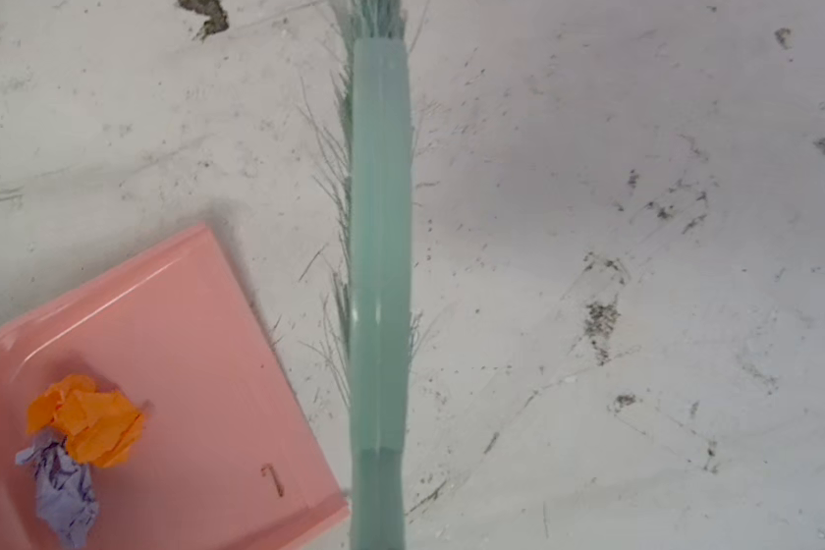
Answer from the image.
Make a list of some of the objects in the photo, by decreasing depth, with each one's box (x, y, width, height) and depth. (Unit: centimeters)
- orange crumpled paper: [27, 374, 118, 94]; 29.9 cm
- purple crumpled paper: [15, 428, 84, 122]; 28.7 cm

